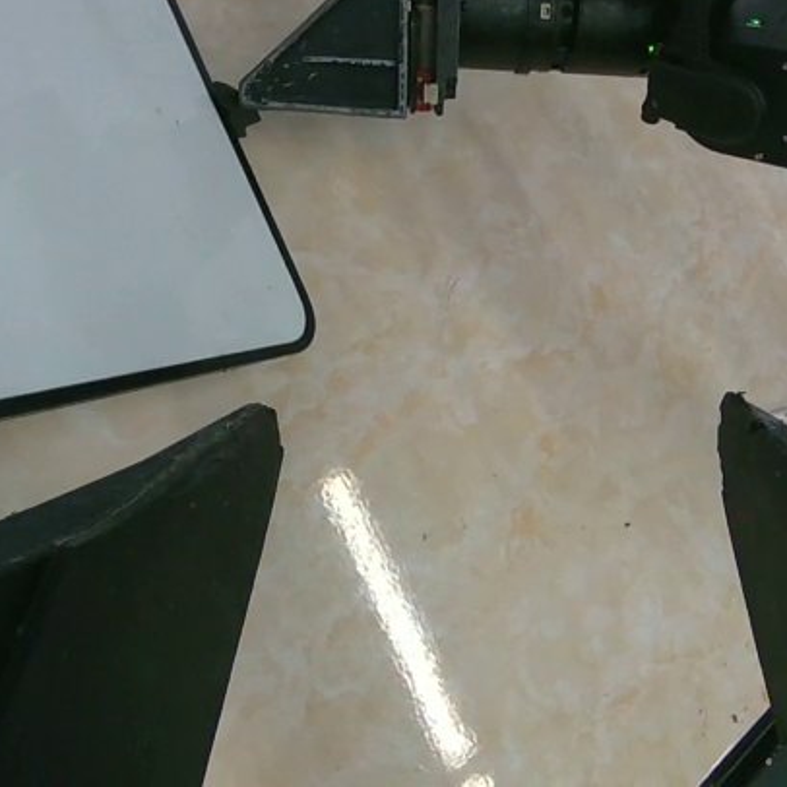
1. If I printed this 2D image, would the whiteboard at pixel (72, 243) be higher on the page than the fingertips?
yes
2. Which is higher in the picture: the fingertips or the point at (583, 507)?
the fingertips
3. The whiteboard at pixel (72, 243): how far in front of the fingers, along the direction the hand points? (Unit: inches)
about 4.2 inches
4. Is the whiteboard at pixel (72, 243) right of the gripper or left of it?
left
